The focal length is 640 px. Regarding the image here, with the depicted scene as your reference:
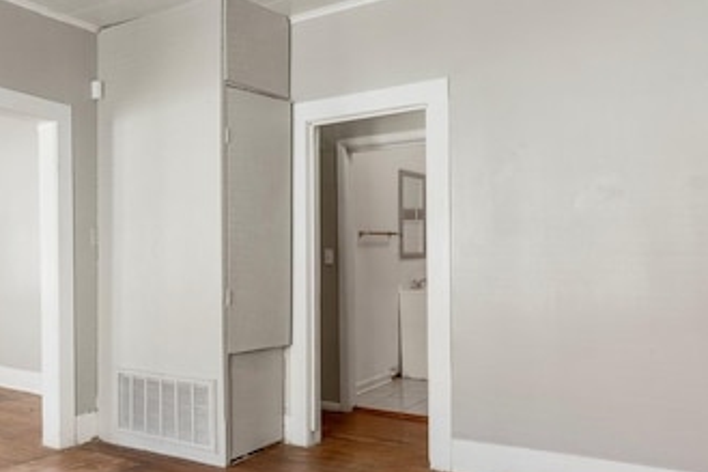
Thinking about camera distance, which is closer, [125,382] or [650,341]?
[650,341]

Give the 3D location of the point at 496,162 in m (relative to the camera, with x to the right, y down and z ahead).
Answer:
(0.77, -0.41, 3.89)

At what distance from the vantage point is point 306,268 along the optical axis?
4.46m

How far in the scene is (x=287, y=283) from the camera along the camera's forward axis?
4.42m

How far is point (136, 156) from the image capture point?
13.9 feet

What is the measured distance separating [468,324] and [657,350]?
3.06ft

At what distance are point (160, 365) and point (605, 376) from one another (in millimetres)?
2617

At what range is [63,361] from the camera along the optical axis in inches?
162

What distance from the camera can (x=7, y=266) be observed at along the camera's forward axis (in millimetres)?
5960

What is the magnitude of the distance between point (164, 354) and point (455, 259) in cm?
194

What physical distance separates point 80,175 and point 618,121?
3.33 meters

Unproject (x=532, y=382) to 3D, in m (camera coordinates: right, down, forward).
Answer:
(0.95, 0.82, 3.75)

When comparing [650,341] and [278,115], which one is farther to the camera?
[278,115]

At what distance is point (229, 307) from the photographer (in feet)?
12.9

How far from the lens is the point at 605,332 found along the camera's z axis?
3605 mm

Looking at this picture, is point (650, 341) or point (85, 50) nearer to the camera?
point (650, 341)

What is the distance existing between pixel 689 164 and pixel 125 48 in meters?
3.44

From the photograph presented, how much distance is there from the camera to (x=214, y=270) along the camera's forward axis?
3.91 m

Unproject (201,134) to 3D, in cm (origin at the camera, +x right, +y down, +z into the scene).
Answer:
(-98, -64, 398)

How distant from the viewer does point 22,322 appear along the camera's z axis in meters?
5.80

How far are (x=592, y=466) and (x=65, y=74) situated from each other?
405 centimetres
